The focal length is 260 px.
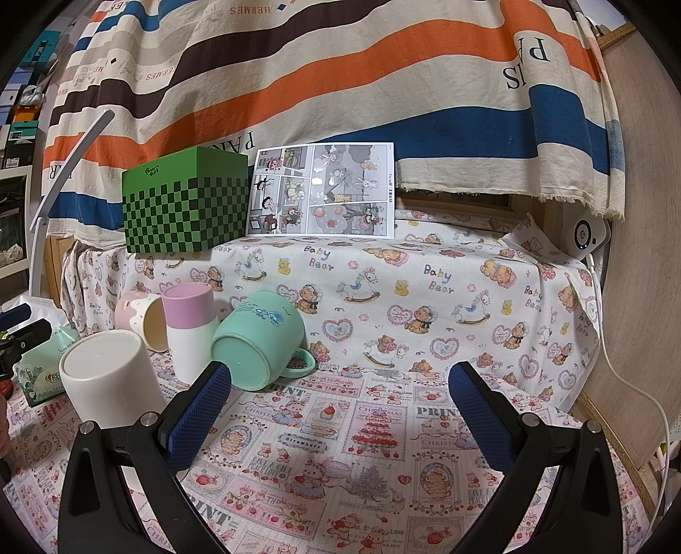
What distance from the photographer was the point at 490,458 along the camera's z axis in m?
0.062

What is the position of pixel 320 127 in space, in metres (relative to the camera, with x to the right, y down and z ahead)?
(-0.033, -0.258, 0.366)

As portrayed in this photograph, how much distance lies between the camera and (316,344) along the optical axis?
0.320m

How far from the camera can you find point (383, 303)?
0.289 meters

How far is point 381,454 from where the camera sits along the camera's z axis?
18.8cm

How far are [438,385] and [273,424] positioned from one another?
0.190 meters

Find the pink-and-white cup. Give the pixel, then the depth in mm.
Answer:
(192, 328), 250 mm

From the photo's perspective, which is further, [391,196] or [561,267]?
[391,196]

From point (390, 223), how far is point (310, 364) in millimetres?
223

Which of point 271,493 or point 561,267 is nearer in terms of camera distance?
point 271,493

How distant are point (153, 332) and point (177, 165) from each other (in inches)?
8.79

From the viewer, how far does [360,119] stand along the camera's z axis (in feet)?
1.173

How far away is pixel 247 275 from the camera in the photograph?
30.7 cm

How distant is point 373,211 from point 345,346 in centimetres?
19.4

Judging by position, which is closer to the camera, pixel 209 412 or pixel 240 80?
pixel 209 412

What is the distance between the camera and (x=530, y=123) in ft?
0.675

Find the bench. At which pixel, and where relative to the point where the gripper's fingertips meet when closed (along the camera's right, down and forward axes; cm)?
(341, 460), offset (-0.1, 10.6, 5.3)

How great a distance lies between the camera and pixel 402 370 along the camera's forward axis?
1.024 ft

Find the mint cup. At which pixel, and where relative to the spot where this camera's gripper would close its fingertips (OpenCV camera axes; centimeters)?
[260,341], offset (-7.8, 1.5, 10.9)

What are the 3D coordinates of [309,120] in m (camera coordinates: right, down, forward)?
(-0.050, -0.267, 0.356)
